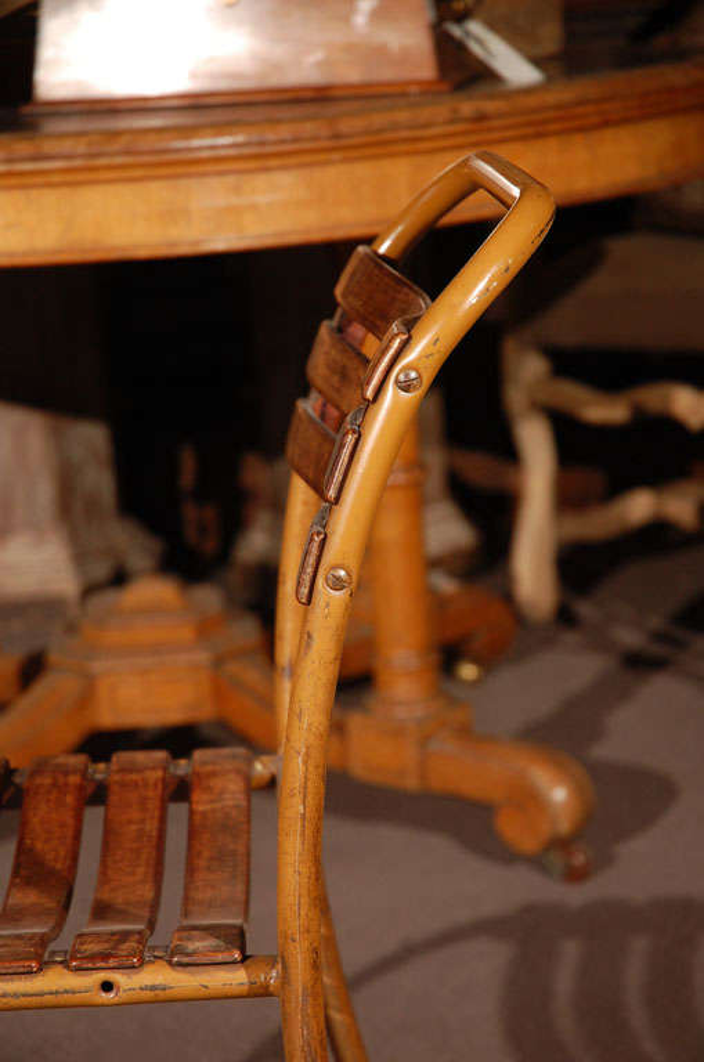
Could a parallel gripper set to 0.021 metres close around the wooden slat at pixel (127, 864)? (Y/N)
=> N.
Depth estimate for the wooden slat at pixel (127, 864), please. Answer in meters. Just the number.
=> 1.30
